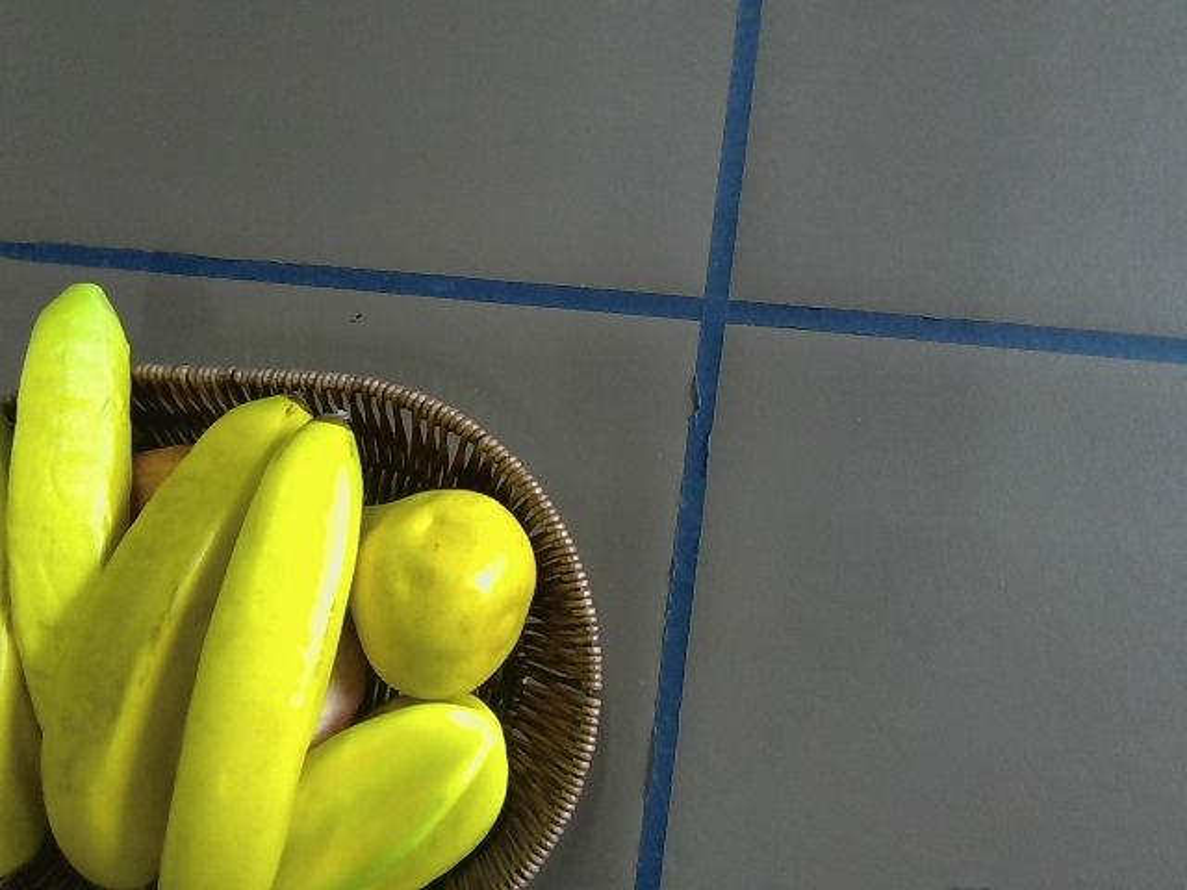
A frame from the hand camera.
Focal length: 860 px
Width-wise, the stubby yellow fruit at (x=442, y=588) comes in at 63 mm.
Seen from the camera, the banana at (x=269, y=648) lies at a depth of 270 mm.
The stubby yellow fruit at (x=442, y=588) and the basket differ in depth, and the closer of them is the stubby yellow fruit.
